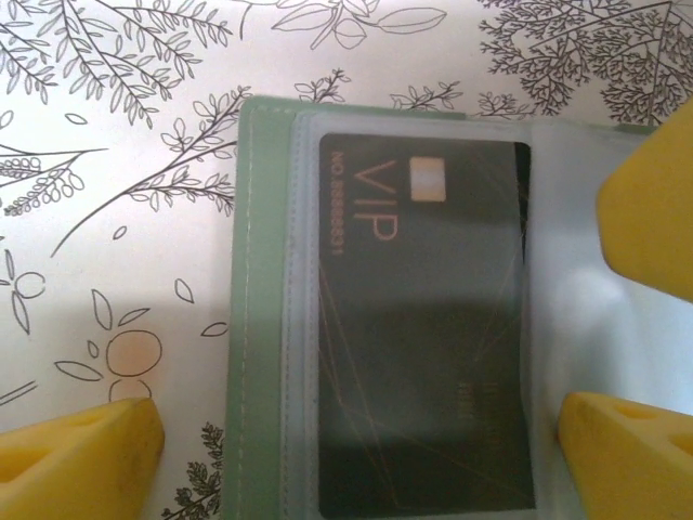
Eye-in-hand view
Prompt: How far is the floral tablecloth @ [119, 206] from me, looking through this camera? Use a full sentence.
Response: The distance from the camera to the floral tablecloth @ [119, 206] is 4.2 in.

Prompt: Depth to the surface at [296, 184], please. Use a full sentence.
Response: The image puts the surface at [296, 184] at a depth of 3.9 in.

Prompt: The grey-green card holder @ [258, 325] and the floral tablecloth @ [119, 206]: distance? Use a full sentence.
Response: Measured point to point, the grey-green card holder @ [258, 325] and the floral tablecloth @ [119, 206] are 1.9 in apart.

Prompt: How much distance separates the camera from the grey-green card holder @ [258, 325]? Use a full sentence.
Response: In camera coordinates, the grey-green card holder @ [258, 325] has a depth of 3.7 in.

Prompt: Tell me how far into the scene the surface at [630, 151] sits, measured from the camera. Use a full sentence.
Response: The surface at [630, 151] appears at a camera distance of 4.3 in.

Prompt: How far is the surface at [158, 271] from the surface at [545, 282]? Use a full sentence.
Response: The real-world distance between the surface at [158, 271] and the surface at [545, 282] is approximately 3.7 in.

